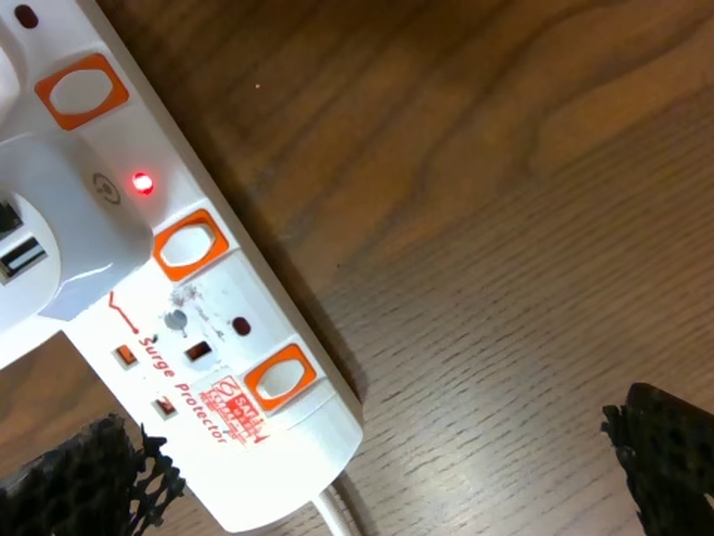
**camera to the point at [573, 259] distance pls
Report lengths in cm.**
17.6

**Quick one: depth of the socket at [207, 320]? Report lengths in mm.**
155

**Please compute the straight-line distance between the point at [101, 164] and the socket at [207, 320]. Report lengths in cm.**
5.6

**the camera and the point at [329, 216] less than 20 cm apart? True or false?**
True

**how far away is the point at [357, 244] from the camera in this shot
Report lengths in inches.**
6.9

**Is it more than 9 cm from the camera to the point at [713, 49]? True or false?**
True

